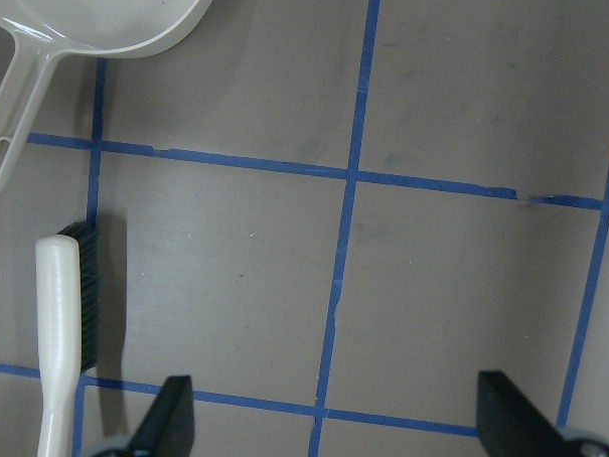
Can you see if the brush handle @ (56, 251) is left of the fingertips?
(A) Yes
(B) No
(A)
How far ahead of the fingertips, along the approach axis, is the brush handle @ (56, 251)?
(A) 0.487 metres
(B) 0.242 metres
(B)
